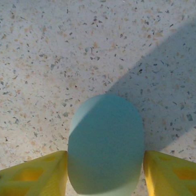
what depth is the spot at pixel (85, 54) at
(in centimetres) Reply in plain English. The spot at pixel (85, 54) appears at a camera distance of 11.4cm.
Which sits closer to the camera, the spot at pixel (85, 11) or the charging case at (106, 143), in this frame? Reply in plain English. Between the spot at pixel (85, 11) and the charging case at (106, 143), the one more in the foreground is the charging case at (106, 143).
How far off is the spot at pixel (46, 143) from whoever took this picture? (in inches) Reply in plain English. The distance from the camera to the spot at pixel (46, 143) is 4.5in.
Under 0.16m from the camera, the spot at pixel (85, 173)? yep
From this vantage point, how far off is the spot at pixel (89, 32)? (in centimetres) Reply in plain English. Relative to the camera, the spot at pixel (89, 32) sits at a depth of 11.5cm.
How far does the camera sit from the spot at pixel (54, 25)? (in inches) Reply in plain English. Looking through the camera, the spot at pixel (54, 25) is about 4.7in away.
